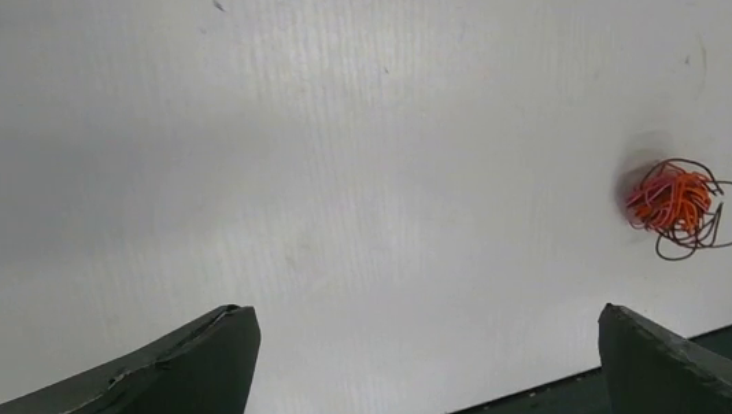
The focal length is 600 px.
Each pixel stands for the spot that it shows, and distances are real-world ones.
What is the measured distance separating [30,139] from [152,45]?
68 mm

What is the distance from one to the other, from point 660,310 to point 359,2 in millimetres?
337

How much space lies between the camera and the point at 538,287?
40.4 cm

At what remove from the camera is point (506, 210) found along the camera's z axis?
1.232 ft

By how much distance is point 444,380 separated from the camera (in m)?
0.401

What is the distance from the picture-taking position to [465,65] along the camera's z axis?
0.337 metres

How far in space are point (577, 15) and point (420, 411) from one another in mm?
276

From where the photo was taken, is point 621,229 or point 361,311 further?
point 621,229

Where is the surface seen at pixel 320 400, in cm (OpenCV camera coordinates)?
(-2.8, 12.3, 37.4)

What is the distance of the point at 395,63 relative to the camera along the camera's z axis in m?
0.325

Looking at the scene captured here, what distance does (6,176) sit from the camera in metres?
0.285

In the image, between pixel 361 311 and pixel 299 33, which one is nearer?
pixel 299 33

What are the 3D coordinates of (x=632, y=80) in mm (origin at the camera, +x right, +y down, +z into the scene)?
(175, -83, 377)

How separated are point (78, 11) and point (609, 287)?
0.370 m

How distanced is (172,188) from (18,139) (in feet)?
0.219

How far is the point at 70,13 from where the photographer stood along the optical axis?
0.275 metres

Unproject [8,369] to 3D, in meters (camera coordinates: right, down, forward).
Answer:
(-0.177, 0.081, 0.310)

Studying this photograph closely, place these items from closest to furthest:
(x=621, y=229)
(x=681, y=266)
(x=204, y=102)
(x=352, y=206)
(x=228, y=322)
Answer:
(x=228, y=322) < (x=204, y=102) < (x=352, y=206) < (x=621, y=229) < (x=681, y=266)

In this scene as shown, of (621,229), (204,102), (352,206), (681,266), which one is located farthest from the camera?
(681,266)

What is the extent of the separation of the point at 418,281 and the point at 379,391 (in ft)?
0.262

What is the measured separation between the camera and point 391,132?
1.101ft

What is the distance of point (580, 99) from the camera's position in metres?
0.368

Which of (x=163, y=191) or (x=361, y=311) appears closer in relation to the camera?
(x=163, y=191)
